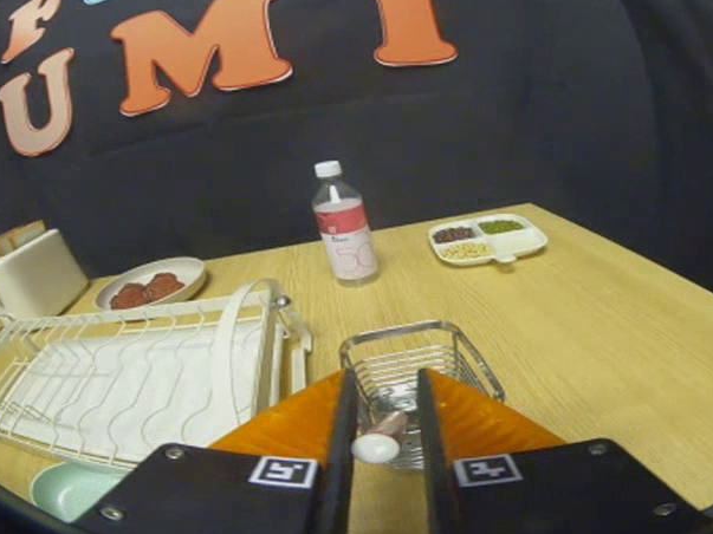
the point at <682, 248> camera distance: 0.643 meters
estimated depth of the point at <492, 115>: 0.633 meters
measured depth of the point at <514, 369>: 0.287 meters
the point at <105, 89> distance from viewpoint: 0.564 meters
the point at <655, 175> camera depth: 0.654 meters
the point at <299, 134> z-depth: 0.636 meters
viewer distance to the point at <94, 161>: 0.629 meters
